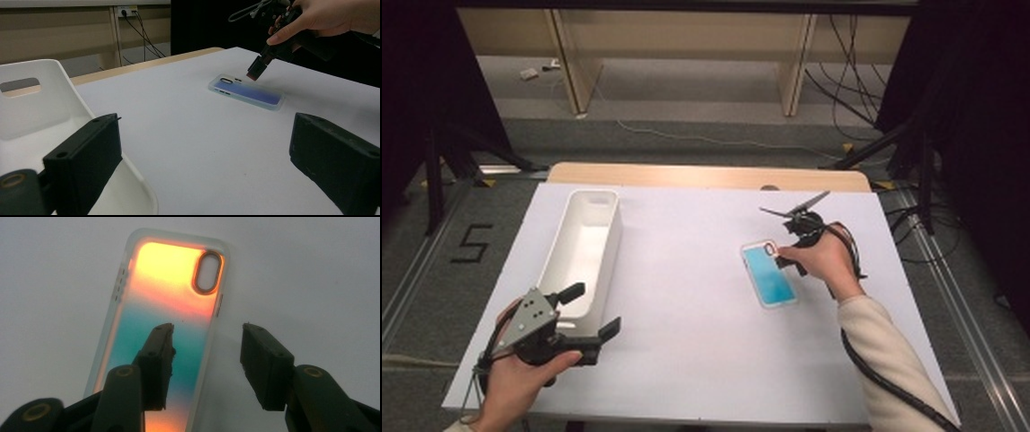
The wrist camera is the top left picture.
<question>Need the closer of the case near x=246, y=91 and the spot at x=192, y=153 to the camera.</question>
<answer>spot at x=192, y=153</answer>
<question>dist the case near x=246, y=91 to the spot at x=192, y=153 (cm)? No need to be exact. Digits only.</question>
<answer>22</answer>
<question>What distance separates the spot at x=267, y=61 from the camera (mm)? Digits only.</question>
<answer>370</answer>
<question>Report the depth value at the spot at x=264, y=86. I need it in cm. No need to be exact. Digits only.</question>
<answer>45</answer>
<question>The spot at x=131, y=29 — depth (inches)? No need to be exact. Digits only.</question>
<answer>68</answer>
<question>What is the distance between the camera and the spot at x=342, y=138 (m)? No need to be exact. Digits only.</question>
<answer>0.07</answer>
